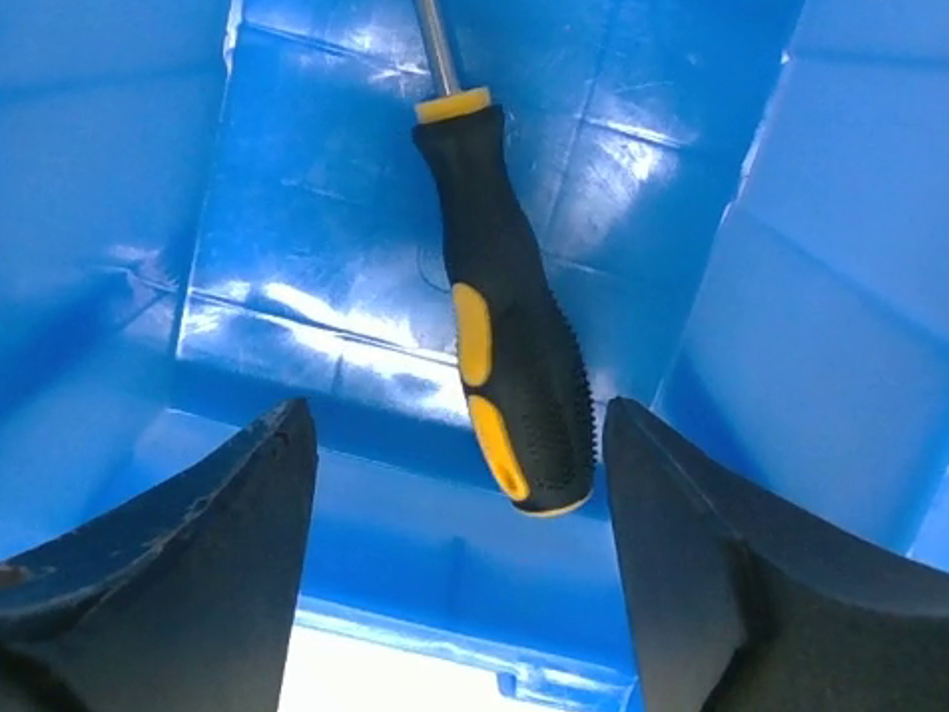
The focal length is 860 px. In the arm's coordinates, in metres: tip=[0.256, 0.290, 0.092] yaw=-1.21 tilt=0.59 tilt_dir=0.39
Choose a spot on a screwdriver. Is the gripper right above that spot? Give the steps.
Screwdriver: pixel (519, 352)
Going straight down, the gripper lands at: (468, 326)
Error right in the picture ≈ 0.011 m
Error up in the picture ≈ -0.006 m
Picture right, in the arm's axes = (cos(yaw), sin(yaw)) = (cos(-1.21), sin(-1.21)) = (0.353, -0.936)
Picture up, in the arm's axes = (-sin(yaw), cos(yaw)) = (0.936, 0.353)
Move = error right × picture right + error up × picture up = 0.011 × (0.353, -0.936) + (-0.006) × (0.936, 0.353) = (-0.002, -0.012) m
New position = tip + move = (0.256, 0.290) + (-0.002, -0.012) = (0.254, 0.278) m
Distance to move = √((-0.002)² + (-0.012)²) = 0.012 m
Lined up (within 0.02 m)? 0.012 < 0.02, so yes
